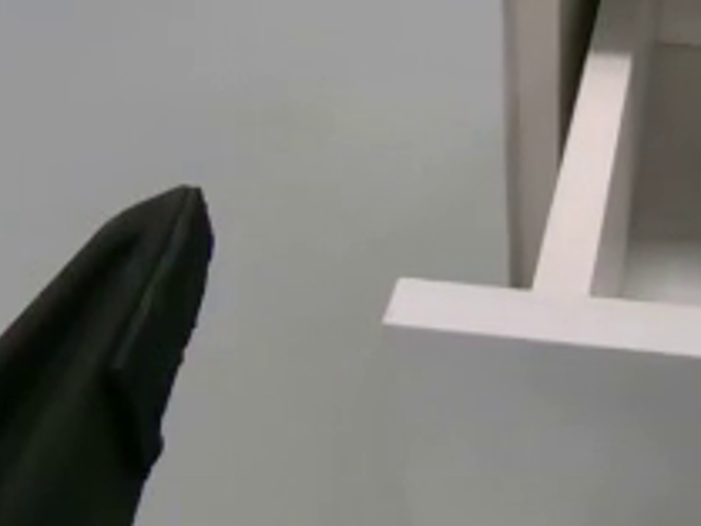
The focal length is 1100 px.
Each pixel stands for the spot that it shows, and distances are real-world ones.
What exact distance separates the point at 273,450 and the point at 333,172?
19.4cm

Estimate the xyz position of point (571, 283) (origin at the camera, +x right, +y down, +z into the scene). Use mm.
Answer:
(69, 6, 335)

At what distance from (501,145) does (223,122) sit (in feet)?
0.40

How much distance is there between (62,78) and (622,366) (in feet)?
1.07

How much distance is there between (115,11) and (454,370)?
10.48 inches

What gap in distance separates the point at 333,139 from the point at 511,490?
0.22m

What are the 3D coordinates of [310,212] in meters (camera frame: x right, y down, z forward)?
(-0.015, -0.022, 0.507)

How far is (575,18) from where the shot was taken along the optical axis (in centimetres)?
43.6

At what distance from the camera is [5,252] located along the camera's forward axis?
57.8 centimetres

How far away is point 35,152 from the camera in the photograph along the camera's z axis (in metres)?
0.53

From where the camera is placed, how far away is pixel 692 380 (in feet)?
0.82

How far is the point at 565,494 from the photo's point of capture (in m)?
0.29

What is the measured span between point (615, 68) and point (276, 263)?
194 millimetres

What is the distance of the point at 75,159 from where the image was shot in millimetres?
528

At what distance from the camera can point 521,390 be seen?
270mm

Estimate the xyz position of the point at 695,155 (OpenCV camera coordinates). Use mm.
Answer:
(187, -58, 573)

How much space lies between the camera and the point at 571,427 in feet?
0.90

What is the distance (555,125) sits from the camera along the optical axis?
0.44 meters
